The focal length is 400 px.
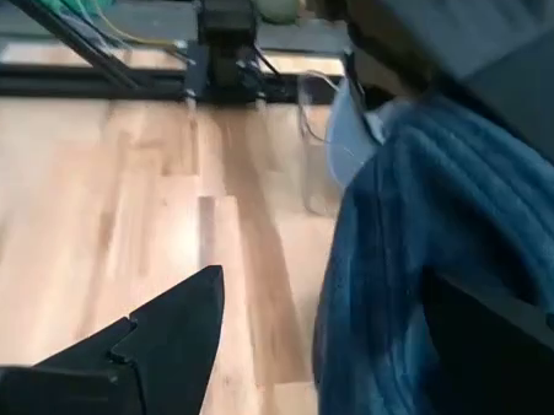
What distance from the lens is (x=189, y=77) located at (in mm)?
629

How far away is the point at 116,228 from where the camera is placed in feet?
1.401

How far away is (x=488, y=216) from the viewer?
0.096 m

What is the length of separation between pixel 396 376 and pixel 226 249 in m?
0.333

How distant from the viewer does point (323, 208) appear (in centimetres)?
48.0

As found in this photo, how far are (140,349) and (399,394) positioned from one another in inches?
2.69

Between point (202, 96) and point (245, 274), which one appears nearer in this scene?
point (245, 274)

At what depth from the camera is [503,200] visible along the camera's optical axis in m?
0.095

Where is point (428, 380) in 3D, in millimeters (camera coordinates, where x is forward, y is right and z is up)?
(101, 39, -45)

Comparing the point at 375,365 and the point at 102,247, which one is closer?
the point at 375,365

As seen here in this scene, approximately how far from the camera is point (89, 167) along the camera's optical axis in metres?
0.496

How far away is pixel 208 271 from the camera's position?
0.332 ft

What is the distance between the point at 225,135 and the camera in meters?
0.575

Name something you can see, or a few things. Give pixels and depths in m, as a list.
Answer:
- hat (469, 236): 0.101 m

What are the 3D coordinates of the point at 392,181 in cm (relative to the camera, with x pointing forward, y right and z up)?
(10.7, 3.1, 0.7)

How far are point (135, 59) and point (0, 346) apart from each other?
54.3 centimetres

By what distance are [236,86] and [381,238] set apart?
56.8cm

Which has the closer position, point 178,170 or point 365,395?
point 365,395
